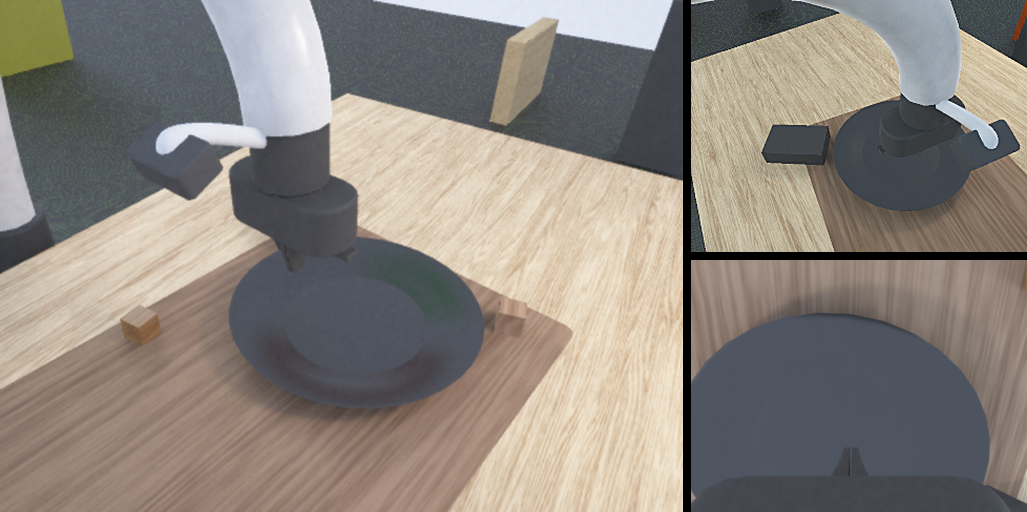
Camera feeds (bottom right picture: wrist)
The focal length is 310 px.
The range from the camera to the plate at (833, 404) is 0.26 metres.
Pixel (805, 407) lies at roughly 0.27 metres from the camera.
Pixel (818, 364) is at a depth of 0.25 metres.
Pixel (901, 281) has a depth from the camera of 0.23 metres.
The camera sees pixel (933, 406) at a depth of 0.26 metres.
Relative to the camera, pixel (694, 355) sits at a depth of 0.25 metres.
The real-world distance between pixel (951, 418) and the plate at (833, 404) is approximately 0.10 metres.
